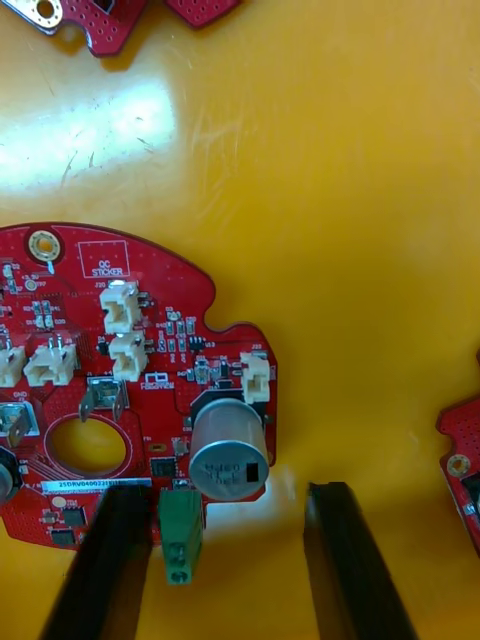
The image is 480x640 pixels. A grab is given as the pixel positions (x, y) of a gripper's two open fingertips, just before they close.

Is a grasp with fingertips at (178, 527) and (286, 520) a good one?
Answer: No

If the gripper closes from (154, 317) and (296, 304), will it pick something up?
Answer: No

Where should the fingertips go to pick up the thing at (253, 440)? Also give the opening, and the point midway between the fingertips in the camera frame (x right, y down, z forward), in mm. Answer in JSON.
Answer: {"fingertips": [[143, 409], [315, 411]], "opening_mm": 38, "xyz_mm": [0, 22, 87]}

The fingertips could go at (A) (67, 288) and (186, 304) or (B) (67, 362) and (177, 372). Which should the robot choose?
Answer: A

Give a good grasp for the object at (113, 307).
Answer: [[10, 307], [239, 310]]

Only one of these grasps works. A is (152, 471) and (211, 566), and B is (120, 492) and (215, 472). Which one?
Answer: A

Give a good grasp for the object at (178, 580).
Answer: [[123, 532], [247, 512]]

